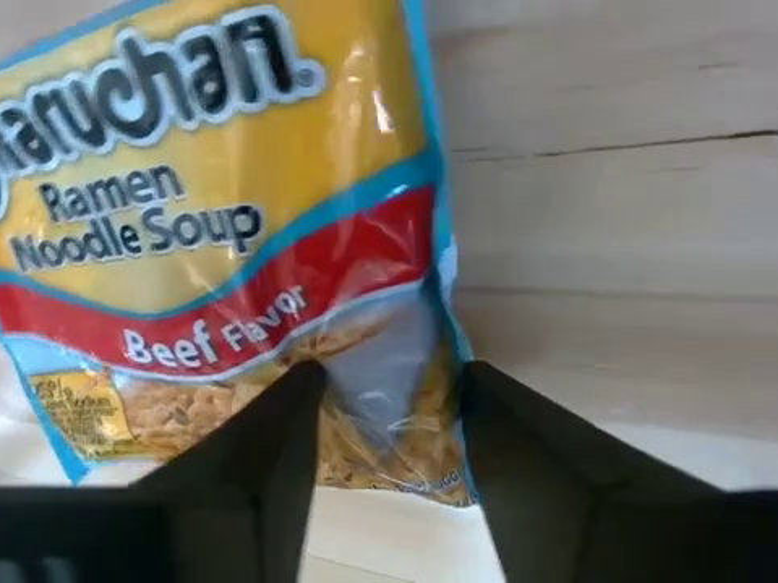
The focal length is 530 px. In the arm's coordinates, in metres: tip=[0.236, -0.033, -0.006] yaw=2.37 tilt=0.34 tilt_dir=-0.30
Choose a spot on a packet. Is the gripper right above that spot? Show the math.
Packet: at (161, 187)
Spot straight below the gripper: (393, 385)
Error right in the image ≈ -0.043 m
Error up in the image ≈ 0.041 m
Image right, in the arm's axes = (cos(yaw), sin(yaw)) = (cos(2.37), sin(2.37)) = (-0.717, 0.697)
Image up, in the arm's axes = (-sin(yaw), cos(yaw)) = (-0.697, -0.717)
Move = error right × image right + error up × image up = -0.043 × (-0.717, 0.697) + 0.041 × (-0.697, -0.717) = (0.002, -0.059) m
New position = tip + move = (0.236, -0.033) + (0.002, -0.059) = (0.238, -0.092) m
Distance to move = √(0.002² + (-0.059)²) = 0.059 m
Lined up (within 0.02 m)? 0.059 ≥ 0.02, so no
